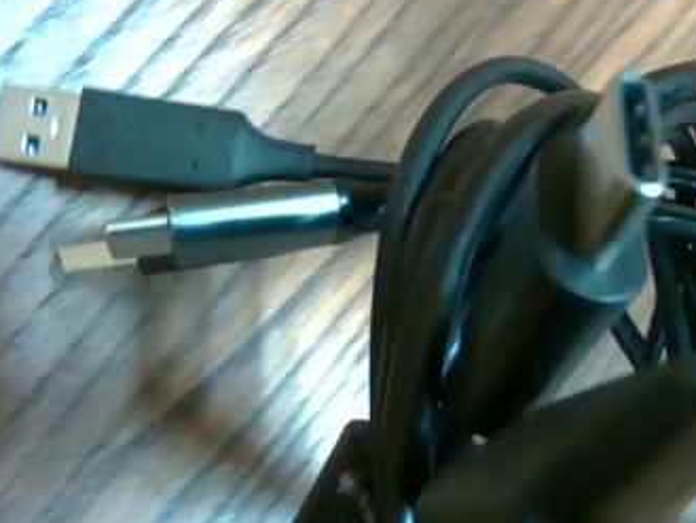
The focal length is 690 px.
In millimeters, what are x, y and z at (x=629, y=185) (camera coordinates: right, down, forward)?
(25, -7, 59)

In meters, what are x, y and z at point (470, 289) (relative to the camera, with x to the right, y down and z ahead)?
(0.013, 0.003, 0.074)

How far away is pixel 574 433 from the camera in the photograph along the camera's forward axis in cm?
5.9

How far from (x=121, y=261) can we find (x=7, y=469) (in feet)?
0.120

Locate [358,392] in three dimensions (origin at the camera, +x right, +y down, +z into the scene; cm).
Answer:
(0.3, 2.7, 14.5)

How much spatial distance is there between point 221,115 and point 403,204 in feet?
0.143

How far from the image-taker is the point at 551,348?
67mm

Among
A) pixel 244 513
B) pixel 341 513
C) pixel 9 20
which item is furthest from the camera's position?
pixel 244 513

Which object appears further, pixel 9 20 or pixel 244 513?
pixel 244 513

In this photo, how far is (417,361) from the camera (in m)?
0.076

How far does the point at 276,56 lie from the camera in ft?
0.443

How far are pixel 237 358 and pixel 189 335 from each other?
0.010 meters

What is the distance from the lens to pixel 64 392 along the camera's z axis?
0.120 m

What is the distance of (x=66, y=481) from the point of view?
4.75 inches

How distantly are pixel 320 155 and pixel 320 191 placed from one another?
13mm

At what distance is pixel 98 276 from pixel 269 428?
43 millimetres

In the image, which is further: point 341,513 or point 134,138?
point 134,138

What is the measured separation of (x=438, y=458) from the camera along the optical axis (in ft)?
0.252

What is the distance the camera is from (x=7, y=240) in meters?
0.116

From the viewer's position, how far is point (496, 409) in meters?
0.073

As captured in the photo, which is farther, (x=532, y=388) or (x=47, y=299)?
(x=47, y=299)

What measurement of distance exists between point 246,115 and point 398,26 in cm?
4.7

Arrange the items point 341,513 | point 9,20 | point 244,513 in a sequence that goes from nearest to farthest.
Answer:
1. point 341,513
2. point 9,20
3. point 244,513
